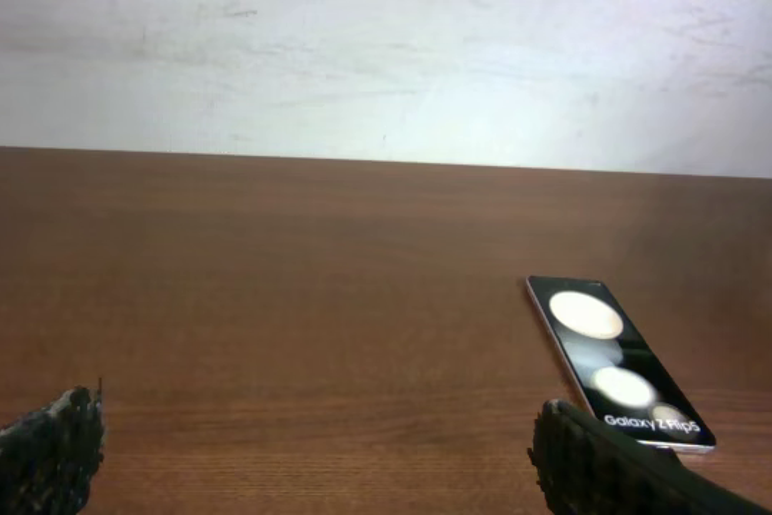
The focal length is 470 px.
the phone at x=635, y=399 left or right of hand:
right
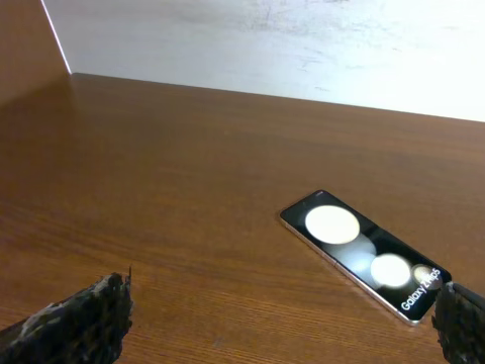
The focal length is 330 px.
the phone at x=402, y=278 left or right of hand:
right
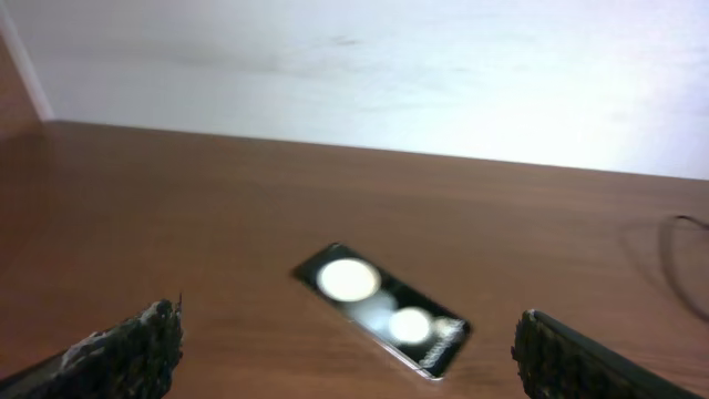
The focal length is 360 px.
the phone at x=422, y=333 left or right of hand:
right
